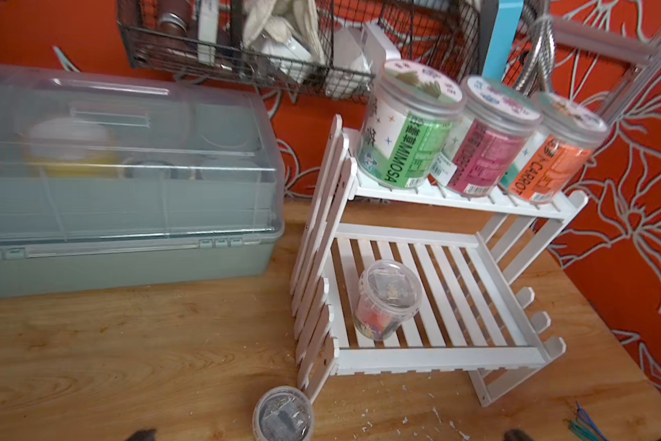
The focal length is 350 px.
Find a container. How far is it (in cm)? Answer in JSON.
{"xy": [416, 100], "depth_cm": 28.5}
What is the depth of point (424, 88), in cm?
29.8
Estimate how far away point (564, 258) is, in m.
0.893
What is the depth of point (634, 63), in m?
0.690
